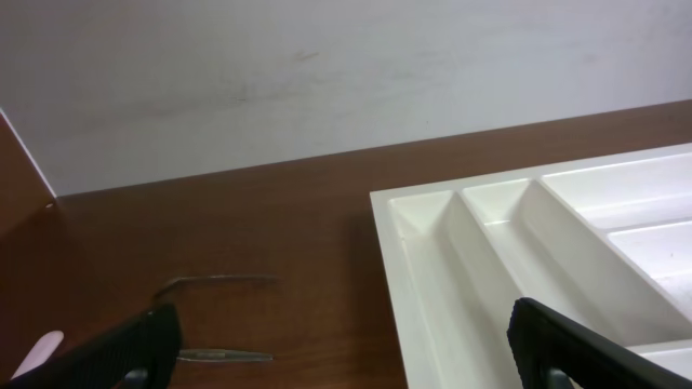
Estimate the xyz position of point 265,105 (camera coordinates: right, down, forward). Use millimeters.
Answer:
(-136, -149, 580)

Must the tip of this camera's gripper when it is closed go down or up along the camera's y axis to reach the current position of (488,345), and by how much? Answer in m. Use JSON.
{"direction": "down", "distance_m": 0.086}

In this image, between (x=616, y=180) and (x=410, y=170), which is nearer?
(x=616, y=180)

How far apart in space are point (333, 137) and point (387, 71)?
14.1 cm

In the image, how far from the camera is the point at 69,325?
1.171 ft

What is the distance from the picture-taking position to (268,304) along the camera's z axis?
34.6 cm

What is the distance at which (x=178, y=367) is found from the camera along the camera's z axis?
11.70 inches

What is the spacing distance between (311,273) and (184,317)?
13.2 centimetres

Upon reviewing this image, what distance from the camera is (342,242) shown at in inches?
16.16

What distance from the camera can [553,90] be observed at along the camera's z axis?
23.09 inches

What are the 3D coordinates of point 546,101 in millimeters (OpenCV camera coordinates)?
(339, -161, 594)

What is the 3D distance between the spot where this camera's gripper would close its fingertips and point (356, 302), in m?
0.24

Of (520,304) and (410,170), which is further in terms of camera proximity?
(410,170)

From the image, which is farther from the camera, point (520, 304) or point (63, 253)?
point (63, 253)

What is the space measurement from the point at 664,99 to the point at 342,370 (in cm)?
70.9

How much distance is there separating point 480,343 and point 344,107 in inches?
16.57

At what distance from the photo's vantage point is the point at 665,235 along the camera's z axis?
0.982 feet

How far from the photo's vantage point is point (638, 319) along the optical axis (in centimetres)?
25.5

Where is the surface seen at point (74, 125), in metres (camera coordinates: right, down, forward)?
(-0.460, -0.117, 0.584)

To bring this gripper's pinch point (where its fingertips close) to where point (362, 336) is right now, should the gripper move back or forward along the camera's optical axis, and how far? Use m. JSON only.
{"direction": "forward", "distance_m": 0.203}

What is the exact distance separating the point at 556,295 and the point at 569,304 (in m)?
0.01

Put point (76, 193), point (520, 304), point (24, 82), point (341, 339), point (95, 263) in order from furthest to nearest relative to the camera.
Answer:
point (76, 193) → point (24, 82) → point (95, 263) → point (341, 339) → point (520, 304)

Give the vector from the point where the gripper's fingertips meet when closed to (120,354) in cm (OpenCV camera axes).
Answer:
(-4.6, -0.1, -2.4)

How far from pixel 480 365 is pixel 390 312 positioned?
82mm

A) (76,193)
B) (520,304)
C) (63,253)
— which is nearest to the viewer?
(520,304)

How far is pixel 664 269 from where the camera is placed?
309 mm

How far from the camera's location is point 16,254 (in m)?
0.49
